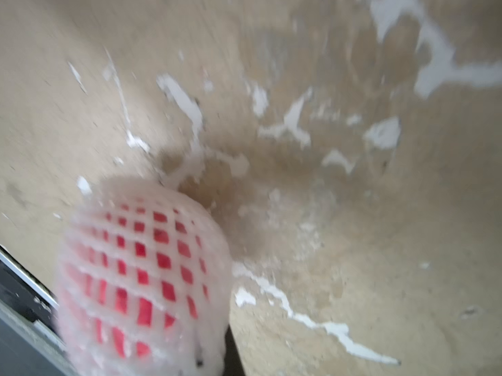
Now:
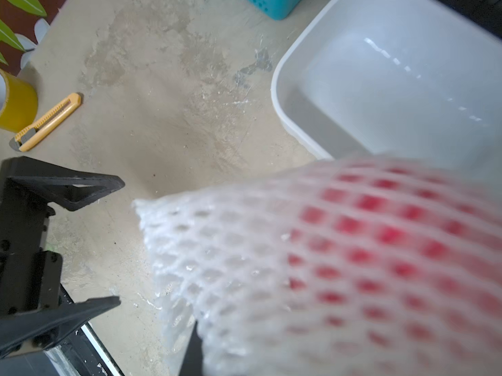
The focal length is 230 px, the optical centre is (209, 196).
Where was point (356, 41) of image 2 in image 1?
out of view
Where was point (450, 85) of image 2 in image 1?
out of view
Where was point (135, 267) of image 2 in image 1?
[35, 147]
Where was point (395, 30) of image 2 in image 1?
out of view
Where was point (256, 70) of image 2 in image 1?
out of view
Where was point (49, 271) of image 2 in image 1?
moved
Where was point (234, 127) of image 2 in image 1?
out of view
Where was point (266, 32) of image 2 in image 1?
out of view
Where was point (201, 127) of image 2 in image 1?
out of view
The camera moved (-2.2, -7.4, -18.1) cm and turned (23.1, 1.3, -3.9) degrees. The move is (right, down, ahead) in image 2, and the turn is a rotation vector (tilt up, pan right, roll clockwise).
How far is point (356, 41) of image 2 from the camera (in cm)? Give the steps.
In image 1: out of view, so can't triangulate
Depth ~ 28.3 cm
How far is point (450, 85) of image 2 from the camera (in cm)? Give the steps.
In image 1: out of view, so can't triangulate
Depth ~ 24.8 cm
